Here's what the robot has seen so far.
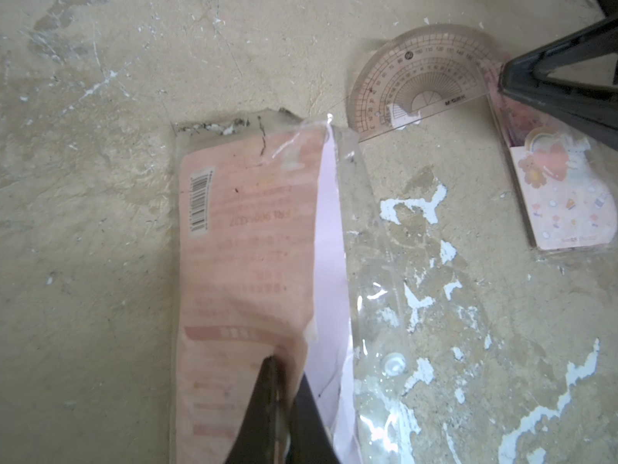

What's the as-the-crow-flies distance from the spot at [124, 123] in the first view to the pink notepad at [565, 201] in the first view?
My estimate is 32.4 centimetres.
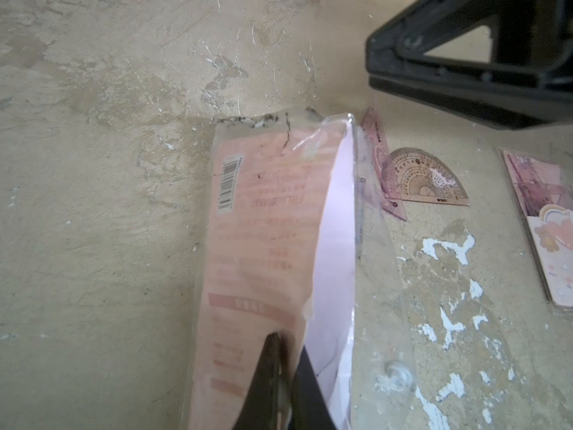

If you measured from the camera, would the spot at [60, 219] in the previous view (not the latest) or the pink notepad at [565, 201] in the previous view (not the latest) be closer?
The closer one is the spot at [60, 219] in the previous view (not the latest).
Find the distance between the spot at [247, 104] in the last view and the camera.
The camera is 20.7 centimetres from the spot at [247, 104] in the last view.
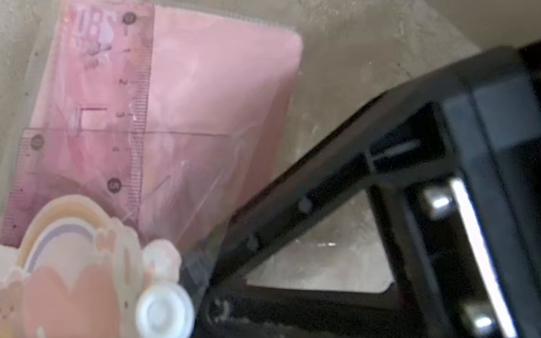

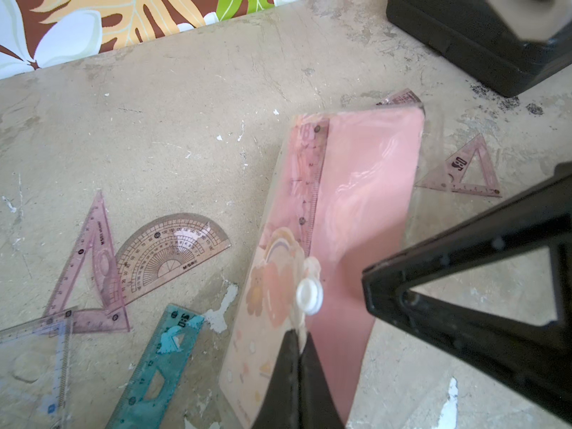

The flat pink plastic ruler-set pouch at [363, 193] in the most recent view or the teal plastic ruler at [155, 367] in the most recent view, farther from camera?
It would be the teal plastic ruler.
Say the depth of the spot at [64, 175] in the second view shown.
14.7 centimetres, roughly.
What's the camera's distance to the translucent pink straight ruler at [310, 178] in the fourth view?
Looks like 12.0 centimetres.
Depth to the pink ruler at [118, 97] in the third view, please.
Around 12.5 centimetres.
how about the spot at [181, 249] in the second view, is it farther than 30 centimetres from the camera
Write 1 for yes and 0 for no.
0
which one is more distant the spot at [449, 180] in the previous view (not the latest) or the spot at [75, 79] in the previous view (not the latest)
It's the spot at [75, 79] in the previous view (not the latest).
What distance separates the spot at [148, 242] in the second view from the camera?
Roughly 14.5 centimetres.
